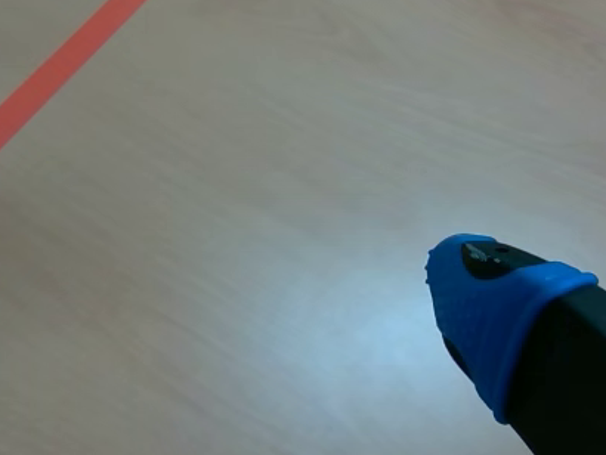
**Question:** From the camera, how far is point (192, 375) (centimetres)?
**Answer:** Approximately 27.2 centimetres

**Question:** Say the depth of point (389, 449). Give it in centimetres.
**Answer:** Approximately 27.6 centimetres

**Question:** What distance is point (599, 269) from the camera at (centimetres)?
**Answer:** Approximately 34.8 centimetres

